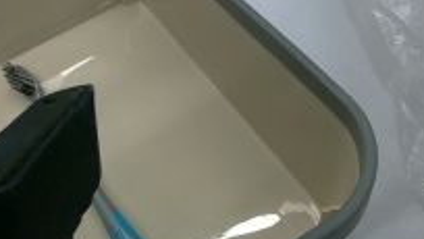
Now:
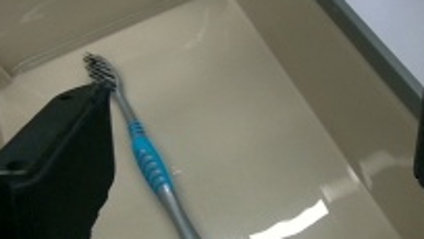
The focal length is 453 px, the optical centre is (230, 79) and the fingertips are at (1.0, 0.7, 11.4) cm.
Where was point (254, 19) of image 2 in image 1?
[165, 23]
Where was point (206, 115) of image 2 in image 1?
[124, 108]
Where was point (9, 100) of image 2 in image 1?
out of view
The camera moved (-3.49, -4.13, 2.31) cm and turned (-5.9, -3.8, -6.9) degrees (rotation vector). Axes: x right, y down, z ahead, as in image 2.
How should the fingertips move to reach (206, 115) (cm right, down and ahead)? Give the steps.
In image 1: (124, 108)
Lens distortion: small
Without the rotation = (124, 108) rotated by (5.9, 3.8, 6.9) degrees = (155, 50)
Shift in y = 50 − 115 = -65 px
Pixels from centre = 50 − 79 = -29 px
Depth = (focal length × move down − pixels from centre × move ahead) ÷ shift = (453 × (-4.13) − (-29) × 2.31) ÷ (-65) = (-1870.89 − (-66.99)) ÷ (-65) = -1803.9 ÷ (-65) = 27.8 cm
Right of the camera = (x − centre x) × depth ÷ focal length = (206 − 230) × 27.8 ÷ 453 = -1.5 cm
Down from the camera = (y − centre y) × depth ÷ focal length = (115 − 79) × 27.8 ÷ 453 = 2.2 cm
Offset = (right, down, depth) − fingertips = (-1.5, 2.2, 27.8) − (1.0, 0.7, 11.4) = (-2.5, 1.5, 16.4) cm
Would the fingertips close on that exact spot? no
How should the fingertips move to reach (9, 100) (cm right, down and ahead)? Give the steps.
In image 1: out of view, so can't triangulate
Depth ≈ 29.0 cm
Right of the camera ≈ -14.3 cm
Down from the camera ≈ 1.4 cm
Offset = (right, down, depth) − fingertips = (-14.3, 1.4, 29.0) − (1.0, 0.7, 11.4) = (-15.3, 0.7, 17.6) cm
Would the fingertips close on that exact spot? no
